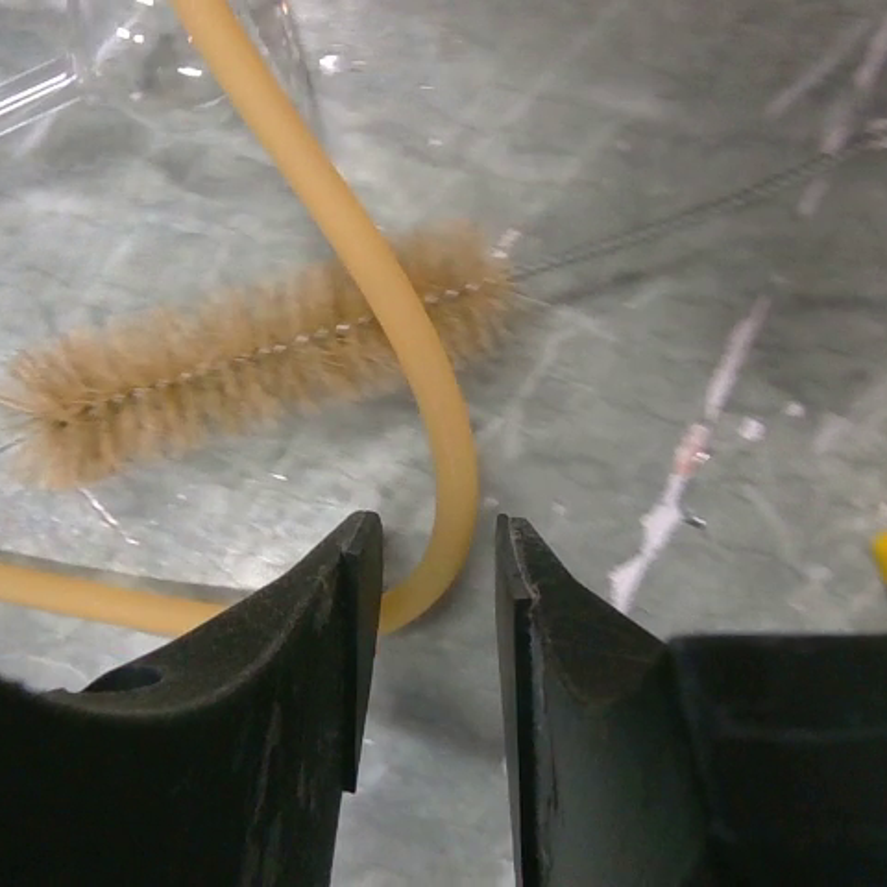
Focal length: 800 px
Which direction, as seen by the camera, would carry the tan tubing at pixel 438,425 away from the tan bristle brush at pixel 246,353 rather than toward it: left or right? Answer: Right.
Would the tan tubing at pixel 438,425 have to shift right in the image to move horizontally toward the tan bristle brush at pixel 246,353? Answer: No.
